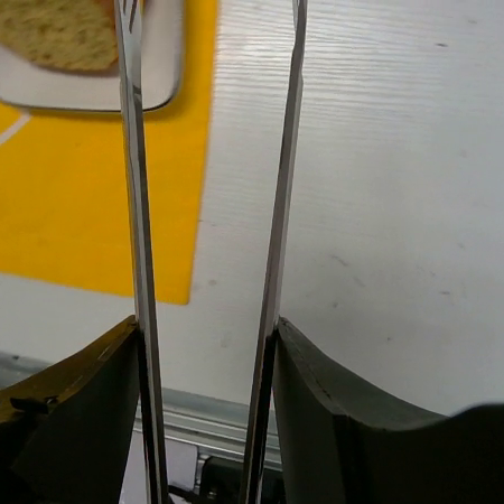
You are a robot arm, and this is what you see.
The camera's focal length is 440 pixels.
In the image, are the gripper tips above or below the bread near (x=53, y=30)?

In the image, the gripper tips are below the bread near (x=53, y=30).

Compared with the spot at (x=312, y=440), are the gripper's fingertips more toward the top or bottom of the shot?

The gripper's fingertips are closer to the top edge than the spot at (x=312, y=440).

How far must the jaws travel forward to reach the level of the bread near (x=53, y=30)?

About 228 mm.

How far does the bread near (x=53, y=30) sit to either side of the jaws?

For the bread near (x=53, y=30): 111 mm to the left.

